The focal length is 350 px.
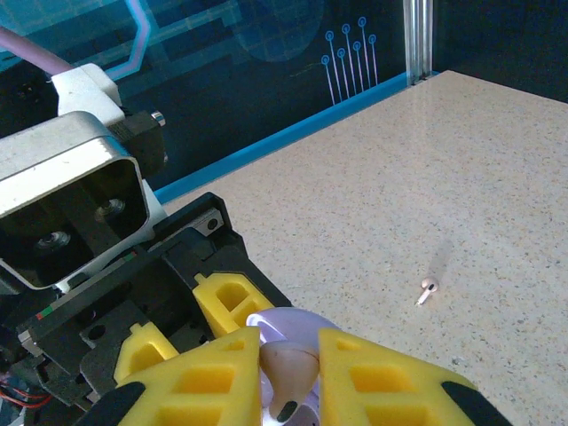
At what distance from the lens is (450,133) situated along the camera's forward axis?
0.552 m

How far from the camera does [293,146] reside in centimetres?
64.7

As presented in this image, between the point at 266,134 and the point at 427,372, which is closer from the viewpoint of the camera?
the point at 427,372

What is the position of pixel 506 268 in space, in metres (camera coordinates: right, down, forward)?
(0.229, 0.054, 0.357)

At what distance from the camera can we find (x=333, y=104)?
748mm

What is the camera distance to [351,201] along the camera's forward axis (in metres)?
0.496

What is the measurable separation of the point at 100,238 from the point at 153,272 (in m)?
0.033

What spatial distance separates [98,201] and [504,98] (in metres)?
0.676

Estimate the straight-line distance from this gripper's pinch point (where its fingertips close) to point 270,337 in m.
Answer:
0.010

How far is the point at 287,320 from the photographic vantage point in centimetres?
10.3

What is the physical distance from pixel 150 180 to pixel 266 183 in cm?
24.6

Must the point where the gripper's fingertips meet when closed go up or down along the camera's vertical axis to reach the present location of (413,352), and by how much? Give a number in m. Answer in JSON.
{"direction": "down", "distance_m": 0.092}

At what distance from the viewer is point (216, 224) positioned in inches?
6.75

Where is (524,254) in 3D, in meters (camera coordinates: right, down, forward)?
(0.253, 0.040, 0.363)

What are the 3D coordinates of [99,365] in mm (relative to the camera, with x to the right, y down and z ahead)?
(-61, 49, 114)

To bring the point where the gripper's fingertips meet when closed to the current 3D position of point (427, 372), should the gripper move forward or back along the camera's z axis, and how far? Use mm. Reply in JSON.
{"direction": "back", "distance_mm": 27}

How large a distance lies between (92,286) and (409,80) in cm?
81.2

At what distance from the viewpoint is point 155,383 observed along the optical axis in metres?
0.063

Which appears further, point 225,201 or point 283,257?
point 225,201

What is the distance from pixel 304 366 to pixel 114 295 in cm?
8.4

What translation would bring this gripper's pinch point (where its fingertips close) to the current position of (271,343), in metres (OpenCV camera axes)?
(-0.005, -0.002, -0.003)

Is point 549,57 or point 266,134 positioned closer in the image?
point 549,57

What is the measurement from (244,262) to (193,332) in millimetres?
54

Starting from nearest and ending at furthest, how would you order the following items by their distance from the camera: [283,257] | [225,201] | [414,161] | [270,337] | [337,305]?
[270,337], [337,305], [283,257], [414,161], [225,201]

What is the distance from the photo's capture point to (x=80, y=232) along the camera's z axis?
0.105m

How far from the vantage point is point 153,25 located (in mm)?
542

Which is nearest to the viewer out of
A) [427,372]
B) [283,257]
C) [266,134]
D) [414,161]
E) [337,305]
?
[427,372]
